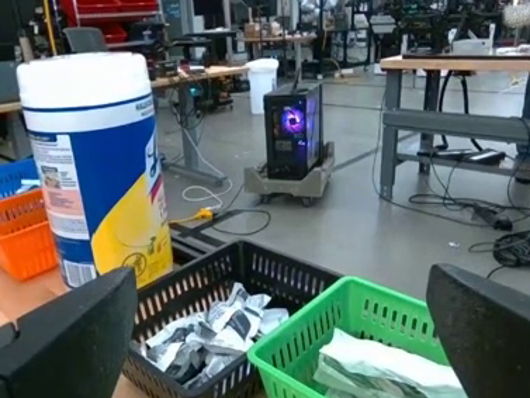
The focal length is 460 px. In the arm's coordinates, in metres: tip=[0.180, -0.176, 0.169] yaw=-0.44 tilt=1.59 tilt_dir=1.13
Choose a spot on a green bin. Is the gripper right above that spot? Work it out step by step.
Green bin: at (377, 314)
Spot straight below the gripper: below the picture
Offset right in the picture ≈ 0.079 m
Offset up in the picture ≈ 0.174 m
Picture right, in the arm's axes = (cos(yaw), sin(yaw)) = (cos(-0.44), sin(-0.44)) = (0.905, -0.426)
Picture up, in the arm's axes = (-sin(yaw), cos(yaw)) = (0.426, 0.905)
Move = offset right · picture right + offset up · picture up = 0.079 · (0.905, -0.426) + 0.174 · (0.426, 0.905) = (0.146, 0.124) m
New position = tip + move = (0.180, -0.176) + (0.146, 0.124) = (0.326, -0.052) m
Length of the move = √(0.146² + 0.124²) = 0.192 m
Lined up (within 0.02 m)? 0.192 ≥ 0.02, so no
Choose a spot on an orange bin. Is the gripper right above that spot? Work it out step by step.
Orange bin: at (30, 245)
Spot straight below the gripper: below the picture
Offset right in the picture ≈ -0.222 m
Offset up in the picture ≈ 0.309 m
Picture right, in the arm's axes = (cos(yaw), sin(yaw)) = (cos(-0.44), sin(-0.44)) = (0.905, -0.426)
Picture up, in the arm's axes = (-sin(yaw), cos(yaw)) = (0.426, 0.905)
Move = offset right · picture right + offset up · picture up = -0.222 · (0.905, -0.426) + 0.309 · (0.426, 0.905) = (-0.069, 0.374) m
New position = tip + move = (0.180, -0.176) + (-0.069, 0.374) = (0.111, 0.198) m
Length of the move = √((-0.069)² + 0.374²) = 0.380 m
Lined up (within 0.02 m)? 0.380 ≥ 0.02, so no
